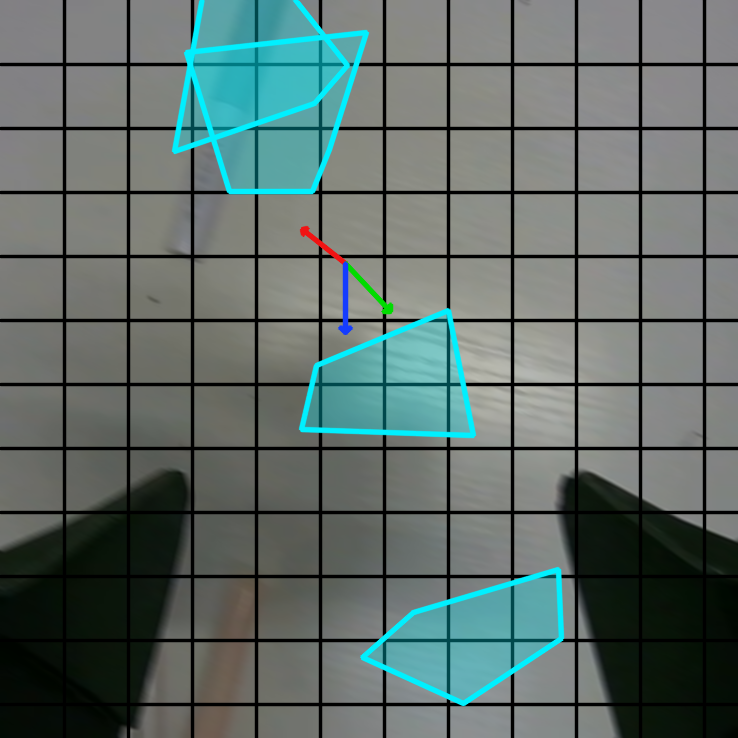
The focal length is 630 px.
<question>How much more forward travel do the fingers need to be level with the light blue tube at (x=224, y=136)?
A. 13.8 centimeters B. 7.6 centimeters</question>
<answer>A</answer>
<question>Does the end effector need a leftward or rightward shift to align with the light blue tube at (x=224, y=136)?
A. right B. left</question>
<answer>B</answer>
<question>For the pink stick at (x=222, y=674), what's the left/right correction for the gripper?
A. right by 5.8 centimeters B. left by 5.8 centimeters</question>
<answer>B</answer>
